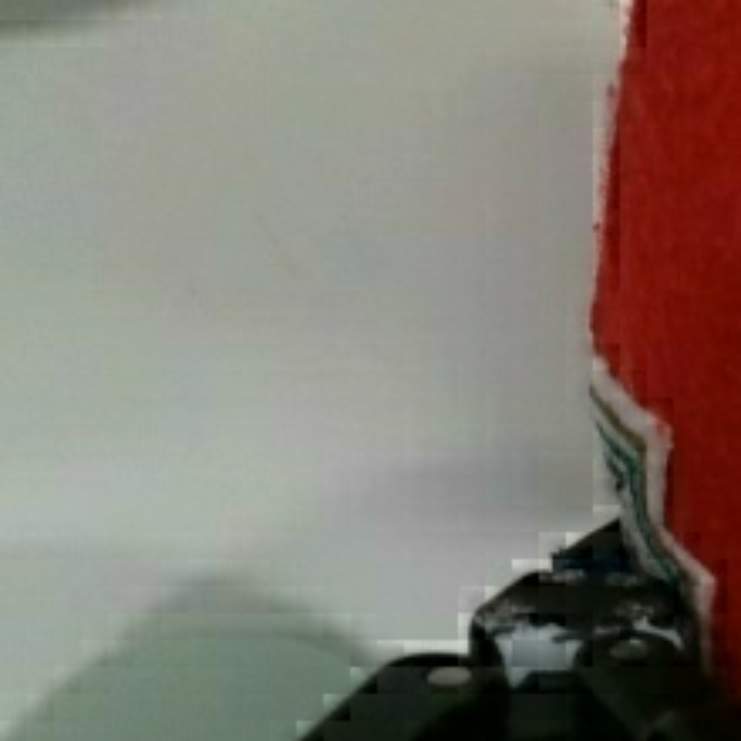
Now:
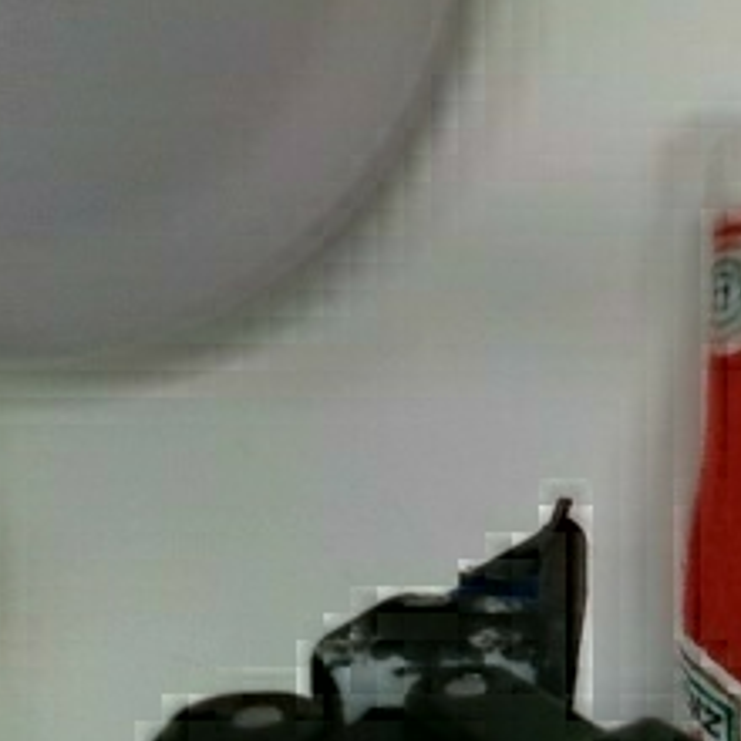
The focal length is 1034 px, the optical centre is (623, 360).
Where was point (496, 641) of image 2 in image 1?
on the gripper
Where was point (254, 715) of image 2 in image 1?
on the gripper
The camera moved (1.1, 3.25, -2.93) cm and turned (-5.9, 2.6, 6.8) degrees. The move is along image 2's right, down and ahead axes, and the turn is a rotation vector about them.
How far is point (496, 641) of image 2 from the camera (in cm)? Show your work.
Match in image 1: it moves with the camera, so can't triangulate
Depth by eye ≈ 11.1 cm
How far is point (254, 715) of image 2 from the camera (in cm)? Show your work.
Match in image 1: it moves with the camera, so can't triangulate
Depth by eye ≈ 9.3 cm
